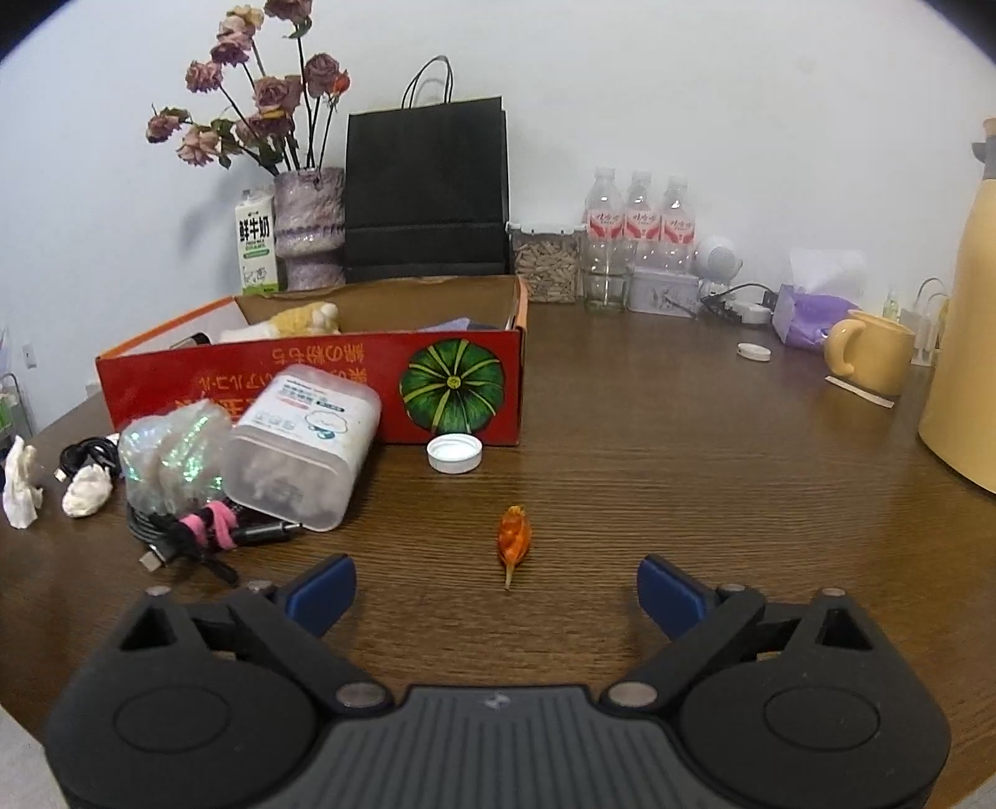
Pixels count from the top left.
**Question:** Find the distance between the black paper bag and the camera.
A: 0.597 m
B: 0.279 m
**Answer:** A: 0.597 m

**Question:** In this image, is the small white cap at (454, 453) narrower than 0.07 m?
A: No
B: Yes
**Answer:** B: Yes

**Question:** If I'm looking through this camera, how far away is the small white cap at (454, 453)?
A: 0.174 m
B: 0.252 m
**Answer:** B: 0.252 m

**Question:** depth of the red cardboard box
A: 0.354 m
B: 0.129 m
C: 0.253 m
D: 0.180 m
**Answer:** C: 0.253 m

